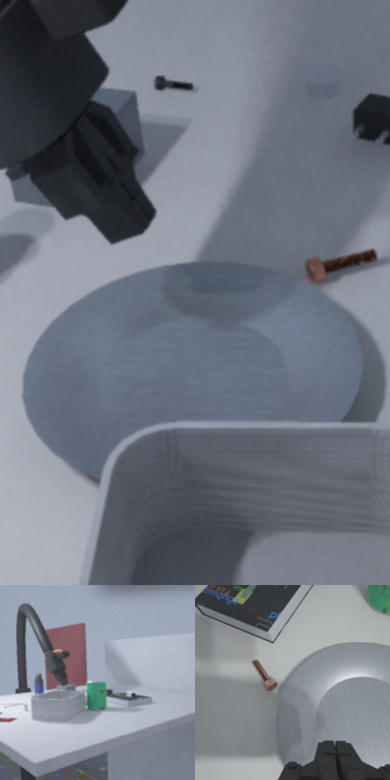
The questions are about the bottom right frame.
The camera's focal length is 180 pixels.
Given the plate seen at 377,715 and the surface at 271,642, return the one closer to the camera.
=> The plate seen at 377,715.
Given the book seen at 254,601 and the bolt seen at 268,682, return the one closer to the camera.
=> The bolt.
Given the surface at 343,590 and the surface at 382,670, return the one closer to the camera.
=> The surface at 382,670.
